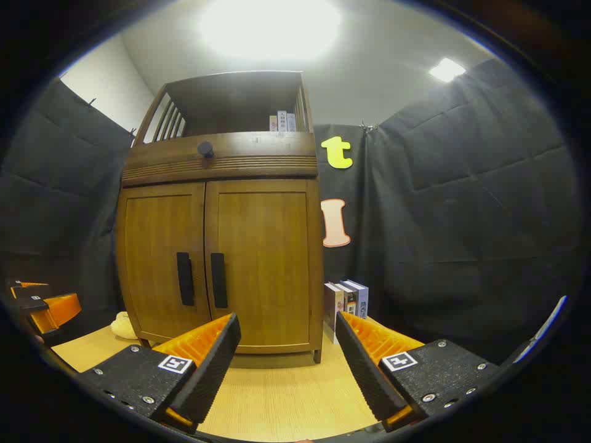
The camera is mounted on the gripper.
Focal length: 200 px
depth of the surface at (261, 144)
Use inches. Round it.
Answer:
19 in
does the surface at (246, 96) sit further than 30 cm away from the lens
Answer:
Yes
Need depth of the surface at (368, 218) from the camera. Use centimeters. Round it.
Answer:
123 cm
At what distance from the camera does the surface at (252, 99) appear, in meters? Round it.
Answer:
0.71 m
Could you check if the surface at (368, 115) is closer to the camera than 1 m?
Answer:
No
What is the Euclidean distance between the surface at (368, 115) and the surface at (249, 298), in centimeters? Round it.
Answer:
175 cm
